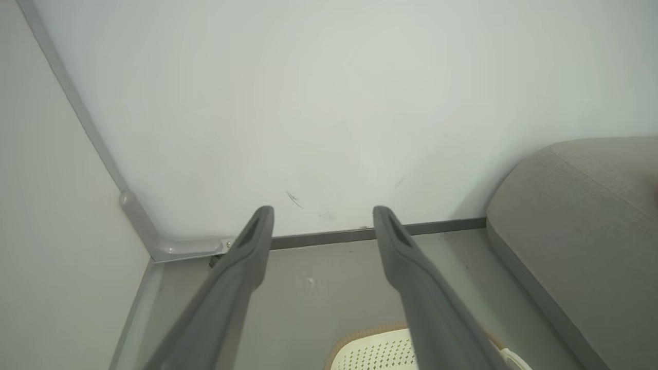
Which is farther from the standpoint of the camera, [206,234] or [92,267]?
[206,234]

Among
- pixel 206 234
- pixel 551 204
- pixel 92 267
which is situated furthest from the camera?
pixel 206 234

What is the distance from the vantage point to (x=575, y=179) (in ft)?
1.487

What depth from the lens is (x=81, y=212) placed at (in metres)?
0.394

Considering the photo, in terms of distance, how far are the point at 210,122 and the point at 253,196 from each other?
0.626 feet

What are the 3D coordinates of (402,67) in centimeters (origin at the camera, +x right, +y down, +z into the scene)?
(13.2, -23.9, 45.0)

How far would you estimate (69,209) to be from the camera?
0.370 metres

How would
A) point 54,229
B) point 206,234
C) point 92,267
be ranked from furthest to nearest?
1. point 206,234
2. point 92,267
3. point 54,229

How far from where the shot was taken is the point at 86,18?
33.8 cm

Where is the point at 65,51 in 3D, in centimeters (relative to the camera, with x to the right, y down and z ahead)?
(-41.9, -23.0, 35.7)

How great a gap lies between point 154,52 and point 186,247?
42.1cm

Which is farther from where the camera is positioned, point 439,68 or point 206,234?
point 206,234

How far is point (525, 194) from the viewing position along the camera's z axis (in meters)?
0.549

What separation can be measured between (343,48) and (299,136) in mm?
180

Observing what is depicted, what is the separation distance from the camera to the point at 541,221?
0.509 metres

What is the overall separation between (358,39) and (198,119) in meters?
0.321

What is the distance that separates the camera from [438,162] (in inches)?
23.67

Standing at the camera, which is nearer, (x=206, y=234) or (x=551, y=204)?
(x=551, y=204)

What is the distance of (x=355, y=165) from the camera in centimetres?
57.2

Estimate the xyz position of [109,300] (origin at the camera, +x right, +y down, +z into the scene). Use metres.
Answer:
(-0.404, 0.189, 0.433)

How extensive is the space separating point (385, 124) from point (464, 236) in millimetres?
468

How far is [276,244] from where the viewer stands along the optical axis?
0.698 metres

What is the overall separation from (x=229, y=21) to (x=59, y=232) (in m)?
0.411
